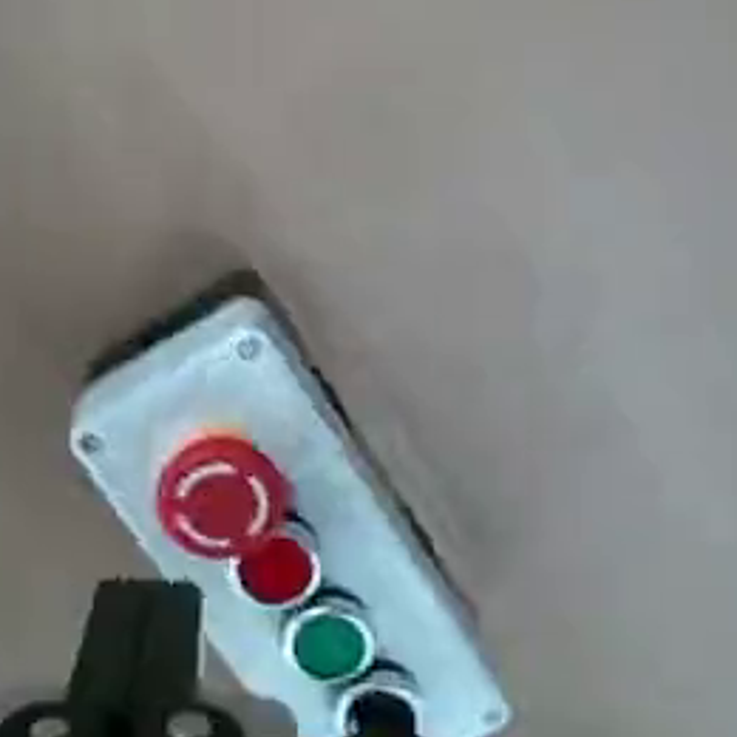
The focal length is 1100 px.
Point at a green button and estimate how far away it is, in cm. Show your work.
Position in the image: (330, 644)
Edge pixels: (290, 647), (369, 647)
Span in the image = 369 - 290 = 79 px
Actual span ≈ 2.5 cm
Distance = focal length × actual span / span in the image = 1100 × 2.5 / 79 = 34.8 cm
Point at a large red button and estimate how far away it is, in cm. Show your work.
Position in the image: (222, 494)
Edge pixels: (177, 454), (263, 541)
Span in the image = √((263 - 177)² + (541 - 454)²) = 122 px
Actual span ≈ 3.8 cm
Distance = focal length × actual span / span in the image = 1100 × 3.8 / 122 = 34.3 cm
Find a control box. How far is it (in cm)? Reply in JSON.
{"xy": [211, 432], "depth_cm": 33.6}
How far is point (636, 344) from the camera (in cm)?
39.9
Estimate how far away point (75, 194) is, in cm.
38.3
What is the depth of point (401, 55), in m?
0.368
